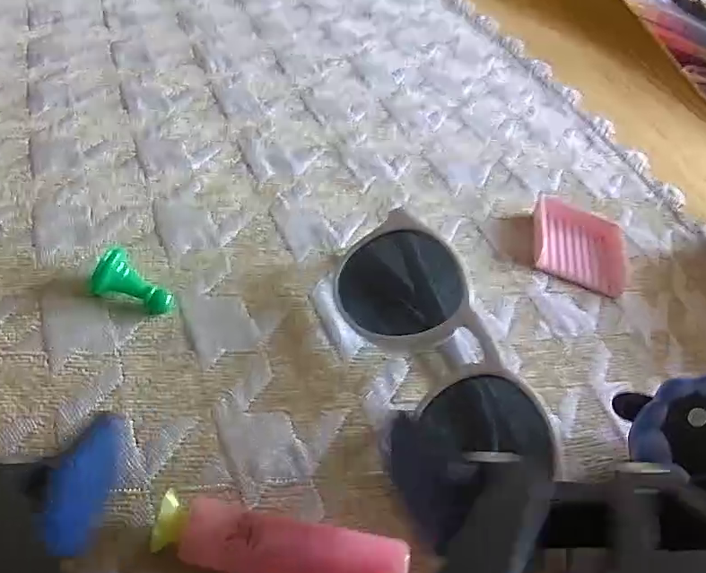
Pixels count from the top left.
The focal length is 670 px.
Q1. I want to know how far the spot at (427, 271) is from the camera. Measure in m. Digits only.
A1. 0.213

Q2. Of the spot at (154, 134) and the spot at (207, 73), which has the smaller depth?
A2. spot at (154, 134)

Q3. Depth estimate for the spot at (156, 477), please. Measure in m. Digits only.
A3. 0.162

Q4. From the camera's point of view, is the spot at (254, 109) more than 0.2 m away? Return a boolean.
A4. true

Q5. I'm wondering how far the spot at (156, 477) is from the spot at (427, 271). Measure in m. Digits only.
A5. 0.104

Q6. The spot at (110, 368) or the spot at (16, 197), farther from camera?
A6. spot at (16, 197)

